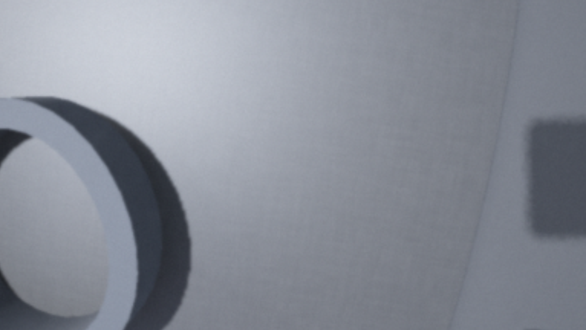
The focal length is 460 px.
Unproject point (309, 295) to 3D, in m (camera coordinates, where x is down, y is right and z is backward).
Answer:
(0.045, 0.006, -0.153)

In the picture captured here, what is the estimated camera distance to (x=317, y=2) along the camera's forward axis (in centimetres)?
13.8

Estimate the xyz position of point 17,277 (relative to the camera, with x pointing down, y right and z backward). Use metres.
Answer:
(0.044, -0.112, -0.159)

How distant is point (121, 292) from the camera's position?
0.131 m

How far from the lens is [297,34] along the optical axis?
0.140 meters

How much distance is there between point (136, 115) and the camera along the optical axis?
146 mm

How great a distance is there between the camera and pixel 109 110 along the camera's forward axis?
14.6 centimetres

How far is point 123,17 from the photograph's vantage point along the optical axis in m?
0.141

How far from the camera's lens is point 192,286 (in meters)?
0.155

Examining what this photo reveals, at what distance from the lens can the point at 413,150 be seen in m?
0.144

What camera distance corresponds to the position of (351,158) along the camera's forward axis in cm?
14.5

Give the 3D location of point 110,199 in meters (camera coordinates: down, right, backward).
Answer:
(0.010, -0.053, -0.126)
